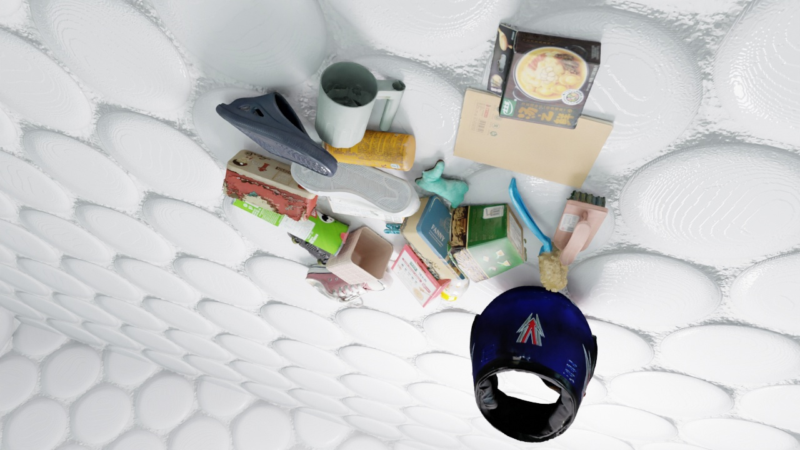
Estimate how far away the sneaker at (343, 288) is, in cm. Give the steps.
Edge pixels: (306, 276), (389, 287)
Actual size parallel to the image plane: about 19.8 cm
Size in pixels = sqrt((389 - 306)^2 + (287 - 276)^2) = 84 px
Focal length: about 570 px
Depth = focal length * actual size / size in pixels = 570 * 19.8 / 84 = 134.4 cm
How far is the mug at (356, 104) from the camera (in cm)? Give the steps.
Edge pixels: (317, 100), (400, 100)
Actual size parallel to the image plane: about 12.5 cm
Size in pixels = 400 - 317 = 83 px
Depth = focal length * actual size / size in pixels = 570 * 12.5 / 83 = 85.8 cm
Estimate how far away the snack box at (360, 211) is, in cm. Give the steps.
Edge pixels: (328, 203), (402, 221)
Actual size parallel to the image plane: about 14.5 cm
Size in pixels = sqrt((402 - 328)^2 + (221 - 203)^2) = 76 px
Depth = focal length * actual size / size in pixels = 570 * 14.5 / 76 = 108.8 cm
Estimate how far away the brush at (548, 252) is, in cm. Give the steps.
Edge pixels: (515, 178), (557, 292)
Actual size parallel to the image plane: about 21.0 cm
Size in pixels = sqrt((557 - 515)^2 + (292 - 178)^2) = 121 px
Depth = focal length * actual size / size in pixels = 570 * 21.0 / 121 = 98.9 cm
